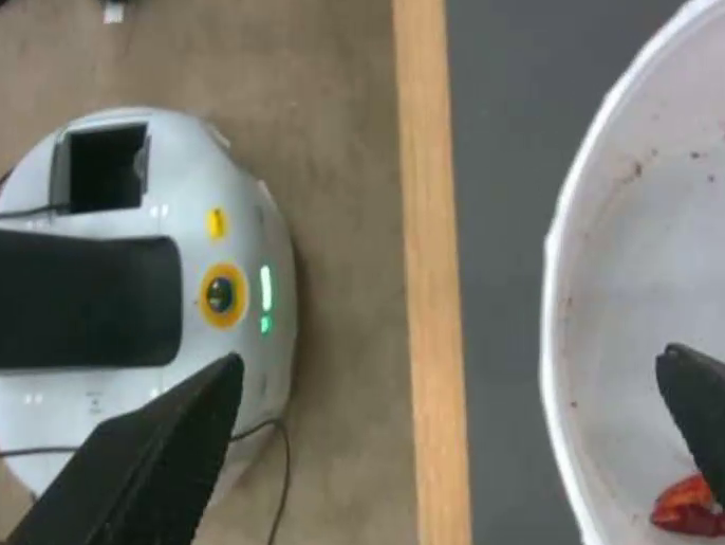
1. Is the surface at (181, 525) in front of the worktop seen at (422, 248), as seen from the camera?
Yes.
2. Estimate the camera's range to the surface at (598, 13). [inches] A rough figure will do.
Approx. 12in.
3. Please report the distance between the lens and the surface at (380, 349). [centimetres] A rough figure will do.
Approx. 116cm.
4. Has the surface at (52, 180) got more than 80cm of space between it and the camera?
Yes.
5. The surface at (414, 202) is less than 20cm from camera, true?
No.
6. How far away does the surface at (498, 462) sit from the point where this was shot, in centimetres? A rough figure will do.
Approx. 30cm.
